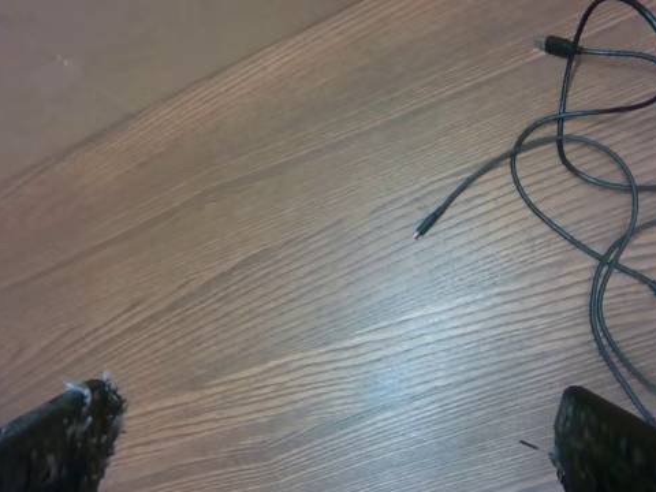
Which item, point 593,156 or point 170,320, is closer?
point 593,156

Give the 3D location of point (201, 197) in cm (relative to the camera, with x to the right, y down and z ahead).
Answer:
(-15.3, -5.9, 54.4)

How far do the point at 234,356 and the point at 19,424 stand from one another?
422 millimetres

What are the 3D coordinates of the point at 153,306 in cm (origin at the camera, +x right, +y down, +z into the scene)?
(-20.5, 7.2, 53.0)

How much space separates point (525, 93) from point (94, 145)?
1.826ft

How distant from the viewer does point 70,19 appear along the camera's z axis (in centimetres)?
46.8

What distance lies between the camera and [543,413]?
0.37m

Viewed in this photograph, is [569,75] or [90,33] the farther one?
[90,33]

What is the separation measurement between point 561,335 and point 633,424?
35.0 centimetres

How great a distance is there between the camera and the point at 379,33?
20.32 inches

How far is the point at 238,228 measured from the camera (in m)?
0.52

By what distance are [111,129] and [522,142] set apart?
0.53 meters

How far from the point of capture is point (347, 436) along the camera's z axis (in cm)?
42.4

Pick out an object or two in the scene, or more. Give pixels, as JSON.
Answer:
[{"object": "cables", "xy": [433, 217]}]

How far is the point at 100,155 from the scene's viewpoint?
2.021 ft

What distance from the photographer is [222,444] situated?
1.519 feet

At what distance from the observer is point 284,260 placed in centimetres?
48.8

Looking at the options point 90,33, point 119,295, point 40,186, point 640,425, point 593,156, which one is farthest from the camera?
point 40,186
